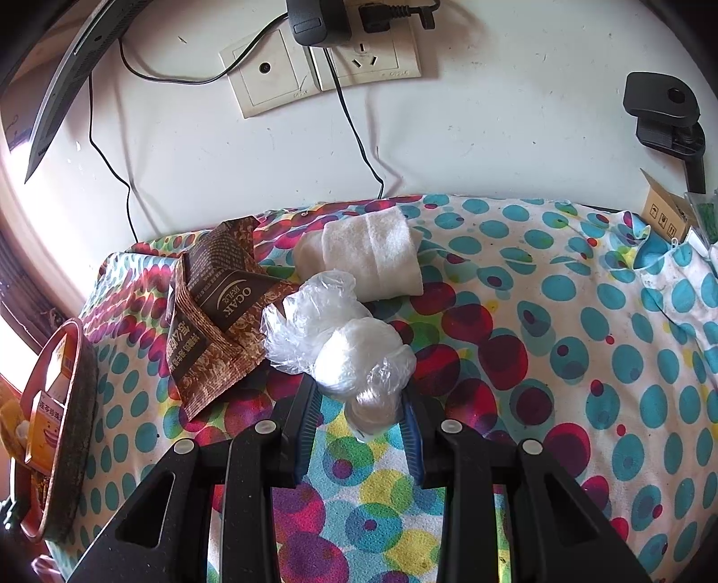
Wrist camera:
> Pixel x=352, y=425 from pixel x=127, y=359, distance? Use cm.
24.5 cm
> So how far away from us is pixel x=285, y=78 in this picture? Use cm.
17.5 cm
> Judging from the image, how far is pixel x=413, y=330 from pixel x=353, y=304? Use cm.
5.3 cm
